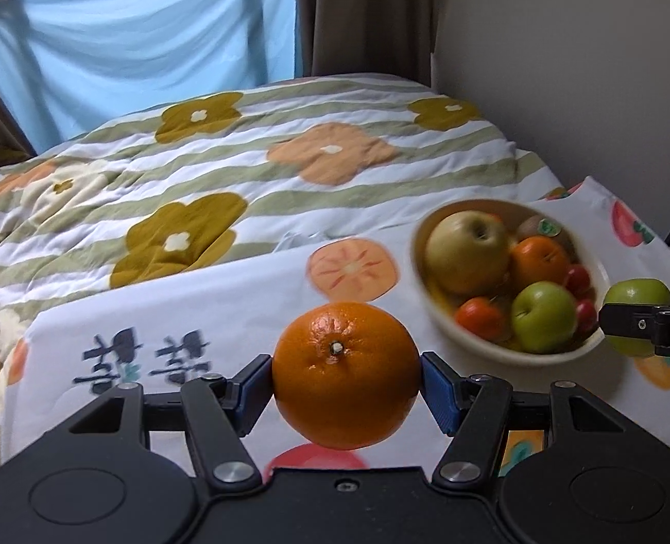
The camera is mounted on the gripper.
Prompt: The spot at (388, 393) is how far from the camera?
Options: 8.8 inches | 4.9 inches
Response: 4.9 inches

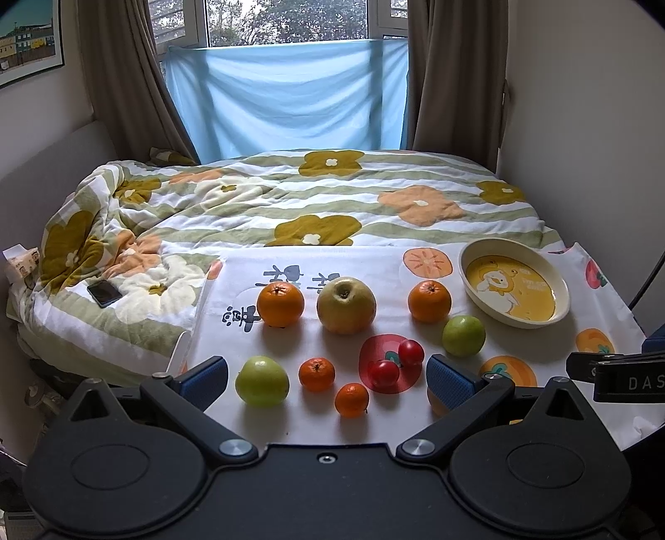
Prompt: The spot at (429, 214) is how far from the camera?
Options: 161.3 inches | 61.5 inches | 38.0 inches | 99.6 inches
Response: 38.0 inches

